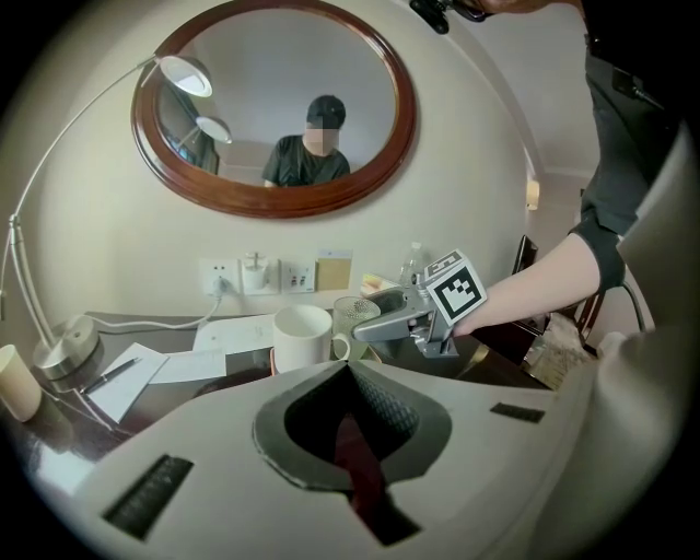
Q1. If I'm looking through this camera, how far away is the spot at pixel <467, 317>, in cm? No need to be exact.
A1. 20 cm

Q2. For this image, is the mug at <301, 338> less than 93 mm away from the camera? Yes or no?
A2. no

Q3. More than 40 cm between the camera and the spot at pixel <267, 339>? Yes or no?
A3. no

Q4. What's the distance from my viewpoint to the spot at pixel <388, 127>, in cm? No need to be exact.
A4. 38 cm

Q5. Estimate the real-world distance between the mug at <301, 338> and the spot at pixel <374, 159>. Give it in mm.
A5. 458 mm

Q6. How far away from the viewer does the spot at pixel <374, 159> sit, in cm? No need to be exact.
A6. 39 cm

